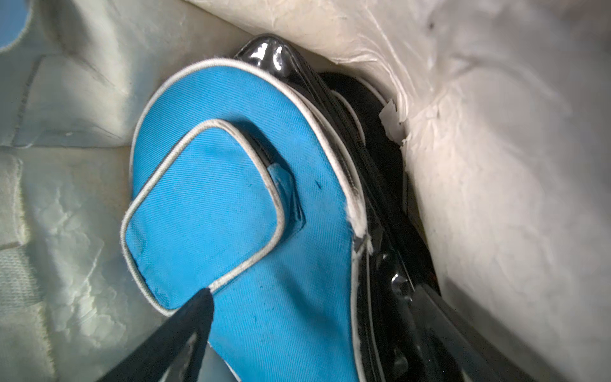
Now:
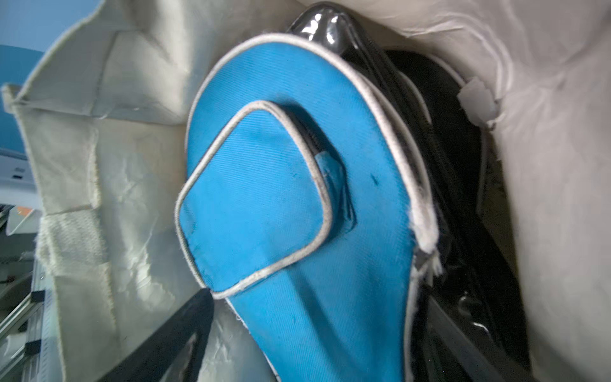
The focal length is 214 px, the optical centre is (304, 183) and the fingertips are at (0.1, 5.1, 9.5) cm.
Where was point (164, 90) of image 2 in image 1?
[100, 112]
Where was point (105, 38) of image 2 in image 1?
[27, 65]
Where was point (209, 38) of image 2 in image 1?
[148, 62]
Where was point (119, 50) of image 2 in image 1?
[45, 75]
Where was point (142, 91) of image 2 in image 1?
[75, 114]
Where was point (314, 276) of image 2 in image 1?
[272, 274]
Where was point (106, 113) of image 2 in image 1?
[31, 141]
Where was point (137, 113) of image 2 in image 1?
[71, 138]
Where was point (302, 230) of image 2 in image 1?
[258, 234]
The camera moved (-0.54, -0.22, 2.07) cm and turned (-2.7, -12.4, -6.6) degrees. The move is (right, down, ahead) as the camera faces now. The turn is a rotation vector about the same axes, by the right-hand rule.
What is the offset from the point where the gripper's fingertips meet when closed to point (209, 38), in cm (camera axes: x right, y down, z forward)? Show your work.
In image 1: (148, 62)
Lens distortion: small, but non-square pixels can throw off triangulation
Estimated depth ≈ 13.5 cm
Right of the camera ≈ -6.0 cm
Down from the camera ≈ -8.5 cm
From the fingertips = (right, down, depth) - fingertips = (-6.0, -8.5, 13.5) - (0.1, 5.1, 9.5) = (-6.1, -13.6, 4.0) cm
If I closed now, would that point be between the fingertips? no
